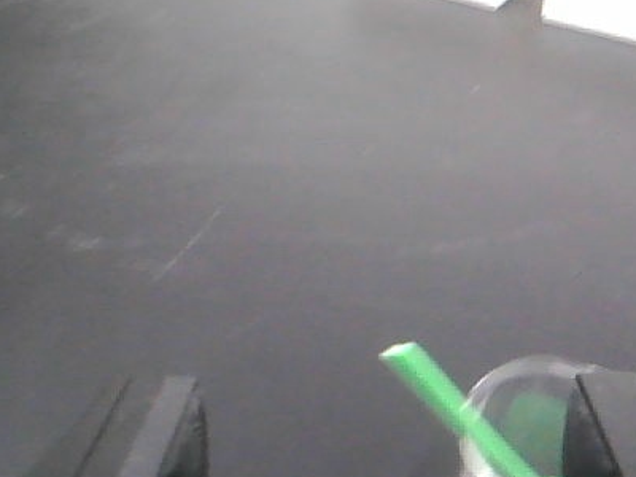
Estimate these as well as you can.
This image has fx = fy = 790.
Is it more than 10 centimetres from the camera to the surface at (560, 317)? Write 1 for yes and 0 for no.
1
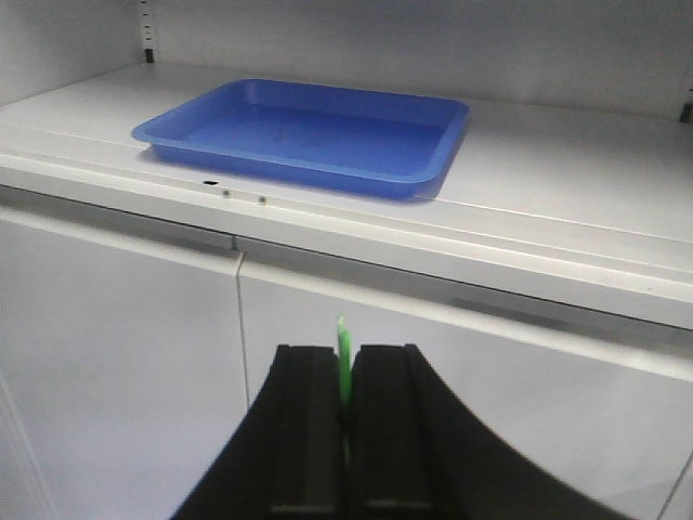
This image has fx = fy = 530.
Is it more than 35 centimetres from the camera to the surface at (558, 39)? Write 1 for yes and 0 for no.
1
